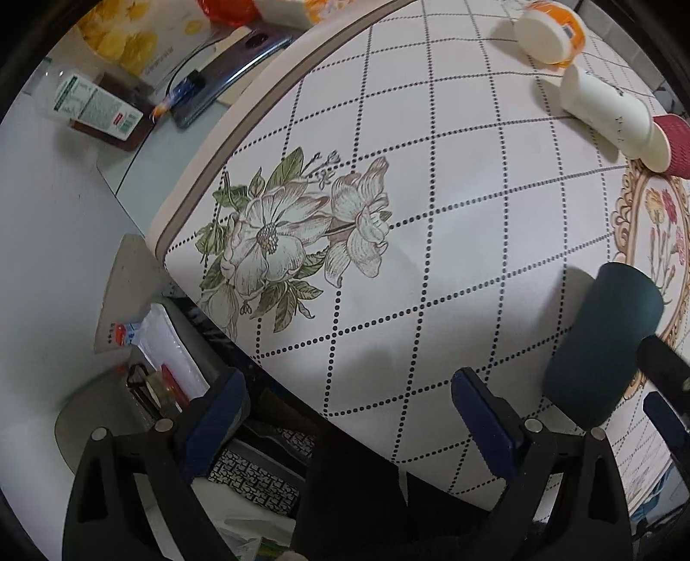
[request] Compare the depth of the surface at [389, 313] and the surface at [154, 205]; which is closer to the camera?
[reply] Going with the surface at [389, 313].
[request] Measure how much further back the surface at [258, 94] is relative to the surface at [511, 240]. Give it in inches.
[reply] Approximately 1.1 inches.
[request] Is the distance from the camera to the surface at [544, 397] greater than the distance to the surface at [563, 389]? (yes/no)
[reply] yes
